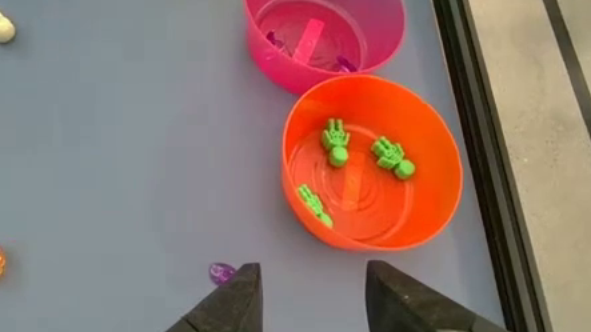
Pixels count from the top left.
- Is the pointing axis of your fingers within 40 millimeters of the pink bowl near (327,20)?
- No.
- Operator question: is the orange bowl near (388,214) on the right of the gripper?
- Yes.
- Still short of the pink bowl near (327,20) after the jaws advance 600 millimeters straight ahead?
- No.
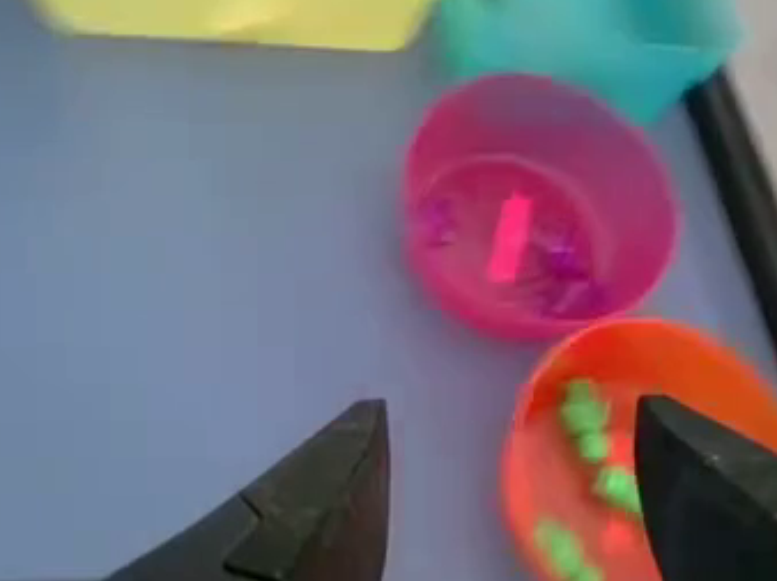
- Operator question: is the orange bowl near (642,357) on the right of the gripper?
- Yes.
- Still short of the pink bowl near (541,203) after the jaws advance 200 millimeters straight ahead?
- Yes.
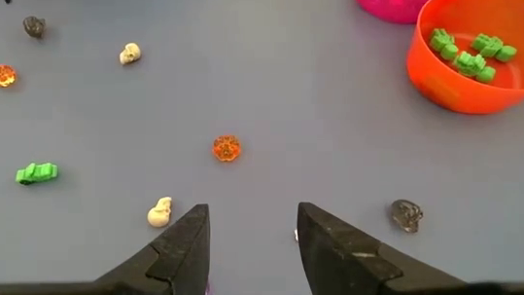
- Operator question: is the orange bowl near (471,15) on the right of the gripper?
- Yes.
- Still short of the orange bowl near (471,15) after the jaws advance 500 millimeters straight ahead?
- No.
